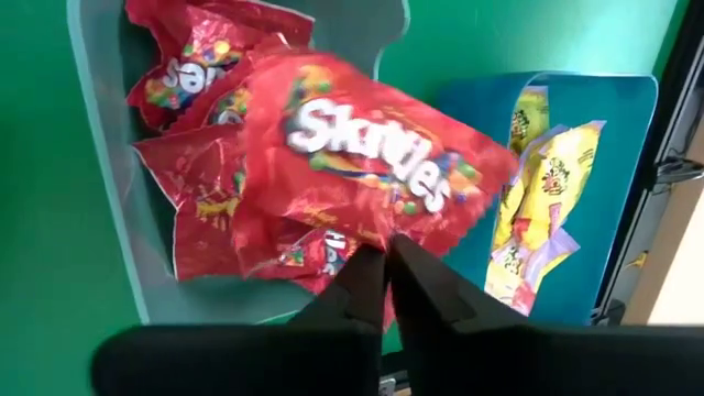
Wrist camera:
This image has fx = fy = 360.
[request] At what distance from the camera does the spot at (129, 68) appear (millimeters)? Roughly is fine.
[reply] Estimated at 131 mm.
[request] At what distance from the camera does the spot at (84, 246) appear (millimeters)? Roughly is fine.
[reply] Estimated at 156 mm.
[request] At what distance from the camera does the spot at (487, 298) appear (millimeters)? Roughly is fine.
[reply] Estimated at 68 mm.
